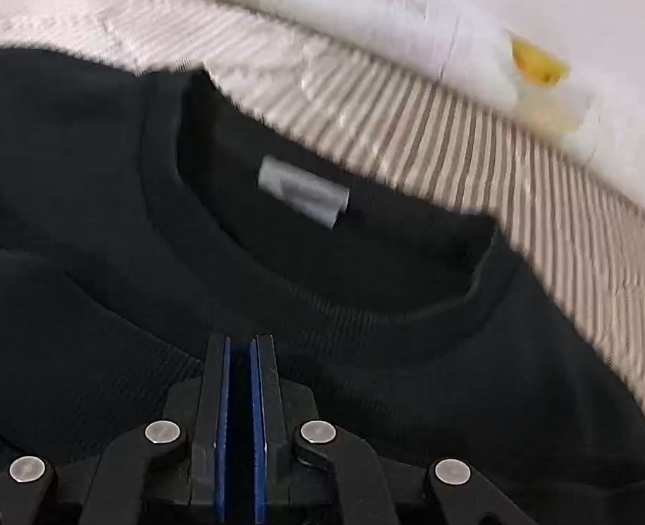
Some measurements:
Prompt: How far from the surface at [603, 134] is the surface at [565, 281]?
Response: I get 15.6 centimeters.

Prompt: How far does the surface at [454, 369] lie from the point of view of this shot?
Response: It's about 14.7 centimeters away.

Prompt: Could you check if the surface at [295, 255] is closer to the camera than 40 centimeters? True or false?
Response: true

